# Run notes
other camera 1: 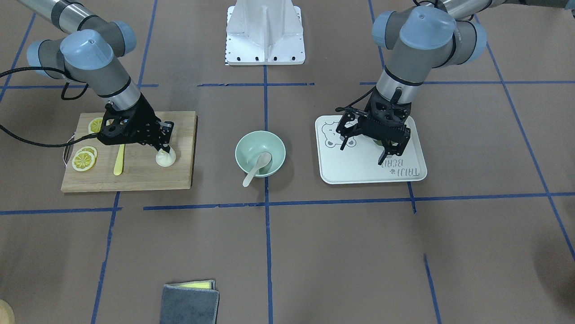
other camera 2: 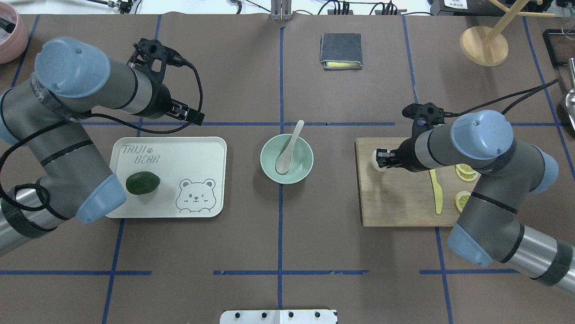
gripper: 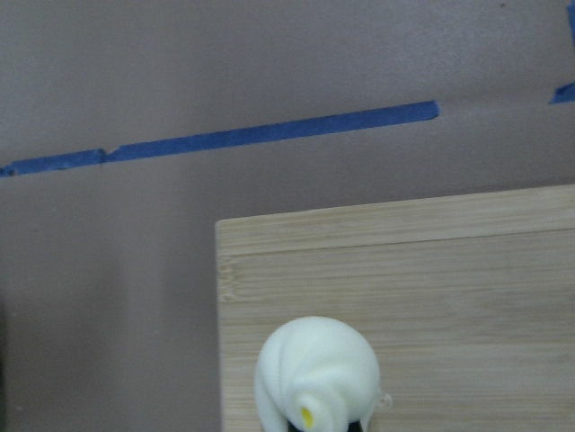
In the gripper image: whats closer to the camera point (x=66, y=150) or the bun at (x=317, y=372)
bun at (x=317, y=372)
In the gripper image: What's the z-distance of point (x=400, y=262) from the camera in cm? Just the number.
18.8
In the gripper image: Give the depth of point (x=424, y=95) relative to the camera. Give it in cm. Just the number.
21.7
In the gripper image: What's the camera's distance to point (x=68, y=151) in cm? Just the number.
26.0
